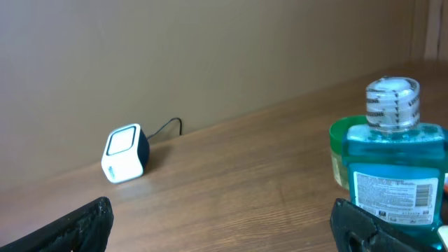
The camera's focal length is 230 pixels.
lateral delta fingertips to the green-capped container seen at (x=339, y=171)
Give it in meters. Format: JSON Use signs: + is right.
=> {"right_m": 0.155}
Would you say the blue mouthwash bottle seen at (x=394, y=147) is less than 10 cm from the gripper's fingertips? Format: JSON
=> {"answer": false}
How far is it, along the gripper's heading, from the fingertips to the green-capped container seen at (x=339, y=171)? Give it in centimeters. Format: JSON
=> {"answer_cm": 17.6}
